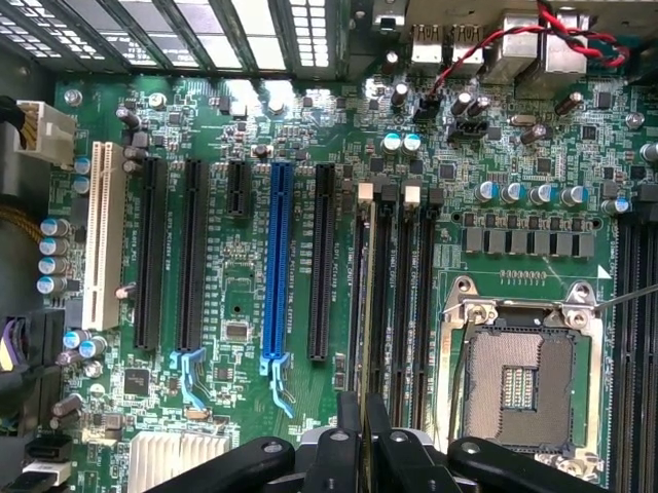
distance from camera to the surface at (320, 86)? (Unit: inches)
7.7
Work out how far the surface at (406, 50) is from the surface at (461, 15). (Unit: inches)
1.1
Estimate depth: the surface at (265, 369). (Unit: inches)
7.2
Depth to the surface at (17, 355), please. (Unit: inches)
6.2
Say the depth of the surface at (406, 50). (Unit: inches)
7.4
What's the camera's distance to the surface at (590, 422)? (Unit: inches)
7.5
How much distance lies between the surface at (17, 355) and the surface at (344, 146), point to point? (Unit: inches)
6.4
